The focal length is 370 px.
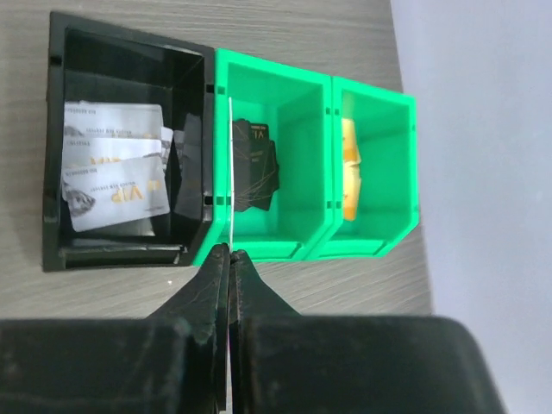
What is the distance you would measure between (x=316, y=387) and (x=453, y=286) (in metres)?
0.576

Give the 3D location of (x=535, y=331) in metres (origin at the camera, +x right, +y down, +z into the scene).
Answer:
(0.304, 0.148, 0.469)

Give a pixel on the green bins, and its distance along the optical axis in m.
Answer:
(307,103), 0.380 m

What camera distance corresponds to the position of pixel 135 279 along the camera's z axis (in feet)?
1.078

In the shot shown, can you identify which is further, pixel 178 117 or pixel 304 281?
pixel 304 281

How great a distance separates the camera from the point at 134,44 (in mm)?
265

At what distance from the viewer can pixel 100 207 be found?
30.9 centimetres

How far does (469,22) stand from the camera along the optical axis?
0.479 metres

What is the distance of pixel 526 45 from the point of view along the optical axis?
17.16 inches

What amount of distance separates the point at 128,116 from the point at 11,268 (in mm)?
160

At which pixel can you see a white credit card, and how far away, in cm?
(230, 172), 29.7 cm

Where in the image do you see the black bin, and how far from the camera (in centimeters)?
(53, 172), 22.8 centimeters

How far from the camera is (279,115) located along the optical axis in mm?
418

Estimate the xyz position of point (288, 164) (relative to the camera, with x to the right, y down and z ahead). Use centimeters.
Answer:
(1.2, -4.6, 40.6)

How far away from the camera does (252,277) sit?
0.352 ft

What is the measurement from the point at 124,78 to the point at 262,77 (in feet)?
0.407

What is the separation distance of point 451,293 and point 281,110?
1.169 ft

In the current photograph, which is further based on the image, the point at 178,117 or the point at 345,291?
the point at 345,291

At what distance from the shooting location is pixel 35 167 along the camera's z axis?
0.286m

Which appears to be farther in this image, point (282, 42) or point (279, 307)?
point (282, 42)
